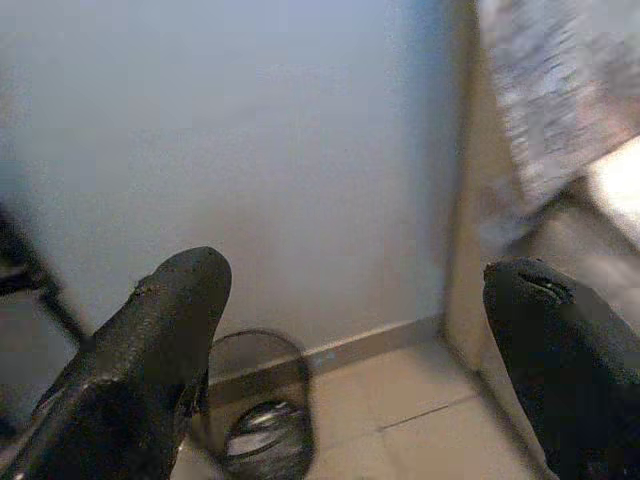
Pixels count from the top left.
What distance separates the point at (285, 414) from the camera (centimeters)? about 88.3 cm
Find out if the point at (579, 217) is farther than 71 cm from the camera no
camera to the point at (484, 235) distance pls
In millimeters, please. about 679 mm
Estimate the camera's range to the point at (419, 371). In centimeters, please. about 98.8 cm
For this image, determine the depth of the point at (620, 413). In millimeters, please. about 60 mm
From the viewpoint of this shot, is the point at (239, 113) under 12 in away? no
